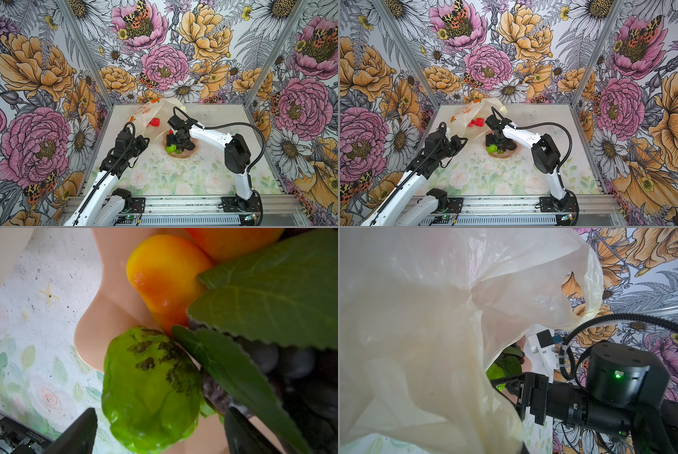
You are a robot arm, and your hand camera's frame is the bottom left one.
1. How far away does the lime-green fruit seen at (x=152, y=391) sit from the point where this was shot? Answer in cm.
7.8 cm
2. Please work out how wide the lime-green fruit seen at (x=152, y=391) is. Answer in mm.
53 mm
